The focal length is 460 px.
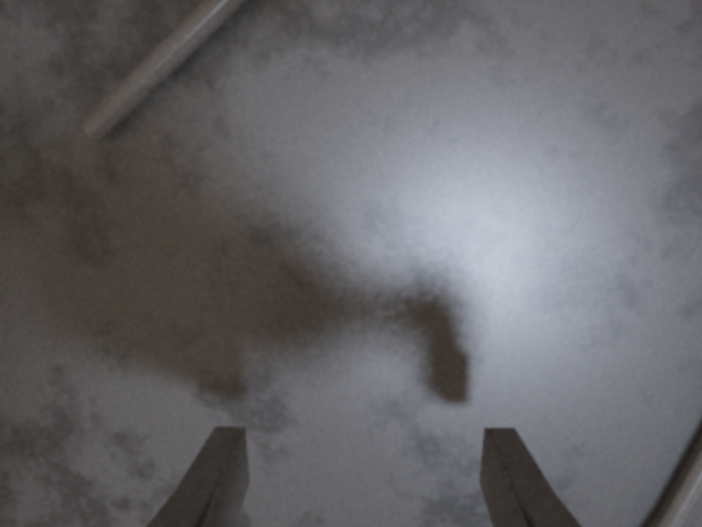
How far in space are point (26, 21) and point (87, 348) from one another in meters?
0.095

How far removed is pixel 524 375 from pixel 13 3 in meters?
0.178

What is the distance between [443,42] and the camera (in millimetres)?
117

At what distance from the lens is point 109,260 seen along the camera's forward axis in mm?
140

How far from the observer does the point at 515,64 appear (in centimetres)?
11.7

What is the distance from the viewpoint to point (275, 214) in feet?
0.435

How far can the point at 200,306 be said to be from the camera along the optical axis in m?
0.142

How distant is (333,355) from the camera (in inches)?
5.69

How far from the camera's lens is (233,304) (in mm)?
142

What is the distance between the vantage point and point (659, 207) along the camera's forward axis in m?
0.126

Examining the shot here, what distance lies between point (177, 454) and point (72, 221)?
84mm

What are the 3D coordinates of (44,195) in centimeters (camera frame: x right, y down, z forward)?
(-8.9, -2.0, 13.5)

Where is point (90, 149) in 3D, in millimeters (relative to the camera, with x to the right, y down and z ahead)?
(-73, -32, 130)

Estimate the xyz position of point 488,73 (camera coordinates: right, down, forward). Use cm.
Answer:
(3.6, -5.0, 11.8)

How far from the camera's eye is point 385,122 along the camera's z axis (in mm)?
123

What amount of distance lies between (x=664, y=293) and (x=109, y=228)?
0.165 m

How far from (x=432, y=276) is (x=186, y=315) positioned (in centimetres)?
7.7
